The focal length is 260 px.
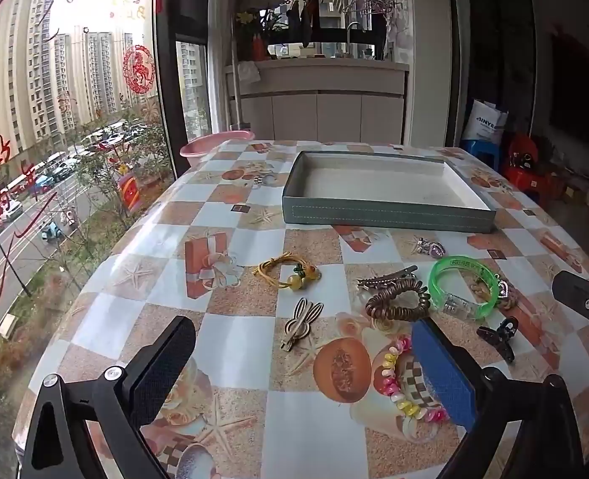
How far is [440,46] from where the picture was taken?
1054 mm

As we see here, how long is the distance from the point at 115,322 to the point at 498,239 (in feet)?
1.508

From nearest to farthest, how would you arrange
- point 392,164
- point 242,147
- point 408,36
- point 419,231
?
point 419,231 → point 392,164 → point 242,147 → point 408,36

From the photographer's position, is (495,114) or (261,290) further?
(495,114)

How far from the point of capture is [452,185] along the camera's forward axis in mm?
406

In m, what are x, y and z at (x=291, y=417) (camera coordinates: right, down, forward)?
(-0.003, 0.113, 0.138)

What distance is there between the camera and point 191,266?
260 millimetres

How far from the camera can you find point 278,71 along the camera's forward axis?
4.521ft

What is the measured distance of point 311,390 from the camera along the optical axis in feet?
0.505

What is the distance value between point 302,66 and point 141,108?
0.979 metres

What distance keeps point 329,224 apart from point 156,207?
10.47 inches

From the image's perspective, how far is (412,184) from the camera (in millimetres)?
410

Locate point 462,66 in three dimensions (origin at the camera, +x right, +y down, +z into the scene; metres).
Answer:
(1.031, -1.082, 1.091)

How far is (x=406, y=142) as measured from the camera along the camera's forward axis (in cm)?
153.3

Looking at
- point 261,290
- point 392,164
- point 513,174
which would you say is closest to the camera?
point 261,290

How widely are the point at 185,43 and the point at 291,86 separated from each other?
0.732 metres

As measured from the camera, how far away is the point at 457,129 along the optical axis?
1.357 metres

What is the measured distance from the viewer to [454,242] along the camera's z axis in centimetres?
28.0

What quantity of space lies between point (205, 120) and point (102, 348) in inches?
68.54

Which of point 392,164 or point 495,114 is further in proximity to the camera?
point 495,114

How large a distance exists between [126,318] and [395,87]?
1.768m

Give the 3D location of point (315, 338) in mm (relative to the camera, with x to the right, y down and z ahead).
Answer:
(16, 76, 191)

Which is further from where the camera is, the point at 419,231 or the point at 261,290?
the point at 419,231
